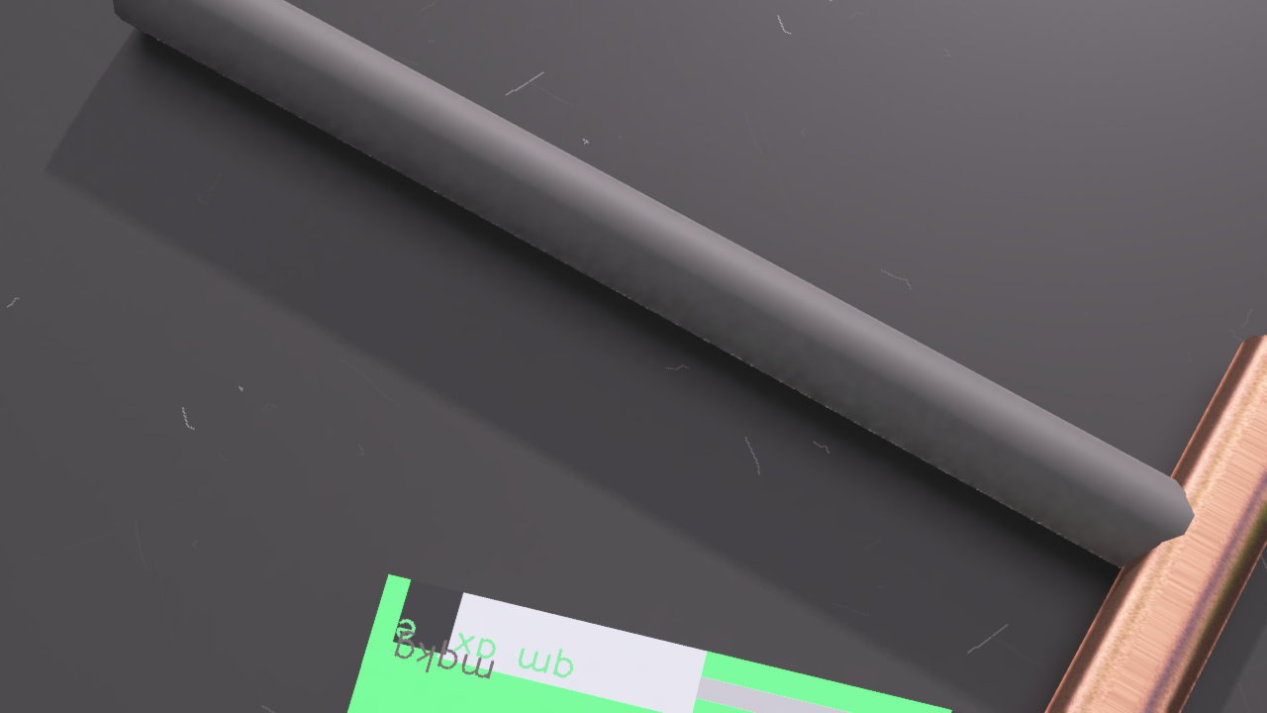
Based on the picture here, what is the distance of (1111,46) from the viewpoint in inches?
23.37

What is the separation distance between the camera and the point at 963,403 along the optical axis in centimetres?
52.6

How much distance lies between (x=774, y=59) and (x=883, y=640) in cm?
16.2

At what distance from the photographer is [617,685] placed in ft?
1.671

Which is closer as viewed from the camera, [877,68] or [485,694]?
[485,694]

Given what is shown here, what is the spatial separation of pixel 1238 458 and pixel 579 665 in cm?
16.3

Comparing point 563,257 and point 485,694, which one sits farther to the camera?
point 563,257

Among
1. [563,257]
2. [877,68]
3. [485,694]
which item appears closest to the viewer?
[485,694]

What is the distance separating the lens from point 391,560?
53.7 centimetres

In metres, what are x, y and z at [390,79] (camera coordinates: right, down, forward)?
(-0.062, -0.070, 0.559)

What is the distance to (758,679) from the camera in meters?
0.510

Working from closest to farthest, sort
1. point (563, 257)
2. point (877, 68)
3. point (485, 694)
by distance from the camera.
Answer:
1. point (485, 694)
2. point (563, 257)
3. point (877, 68)

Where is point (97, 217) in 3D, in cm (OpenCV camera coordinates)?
(-13.9, -3.6, 57.2)

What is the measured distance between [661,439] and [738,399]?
0.022 metres

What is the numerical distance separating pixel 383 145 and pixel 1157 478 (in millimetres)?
209

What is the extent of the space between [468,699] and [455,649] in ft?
0.041

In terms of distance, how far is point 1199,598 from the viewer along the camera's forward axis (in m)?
0.508

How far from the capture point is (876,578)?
1.758ft

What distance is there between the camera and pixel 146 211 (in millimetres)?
572

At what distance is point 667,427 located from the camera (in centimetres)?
55.1

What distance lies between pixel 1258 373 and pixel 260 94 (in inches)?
10.31

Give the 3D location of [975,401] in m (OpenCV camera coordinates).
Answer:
(0.082, 0.011, 0.526)
